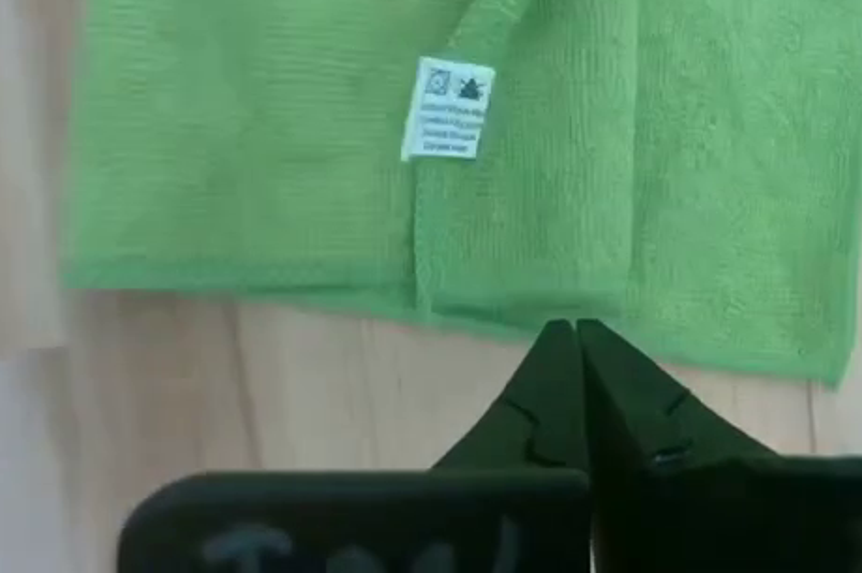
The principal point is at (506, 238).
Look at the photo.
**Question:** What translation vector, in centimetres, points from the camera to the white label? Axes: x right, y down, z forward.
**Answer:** -1.2, -3.5, 14.1

